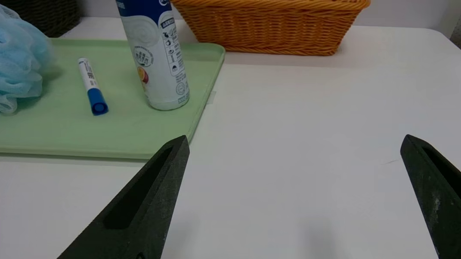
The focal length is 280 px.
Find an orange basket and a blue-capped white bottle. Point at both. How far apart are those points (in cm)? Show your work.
Orange basket: at (280, 26), depth: about 40.7 cm
Blue-capped white bottle: at (146, 13), depth: about 25.0 cm
Gap across the image: about 14.0 cm
Depth gap = 40.7 - 25.0 = 15.7 cm
Distance = sqrt(gap across the image^2 + depth gap^2) = sqrt(14.0^2 + 15.7^2) = 21.0 cm
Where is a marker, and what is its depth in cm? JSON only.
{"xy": [98, 104], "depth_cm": 30.8}
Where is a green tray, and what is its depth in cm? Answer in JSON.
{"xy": [54, 127], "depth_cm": 29.5}
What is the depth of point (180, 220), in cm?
21.5
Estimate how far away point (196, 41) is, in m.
0.480
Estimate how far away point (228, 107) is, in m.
0.332
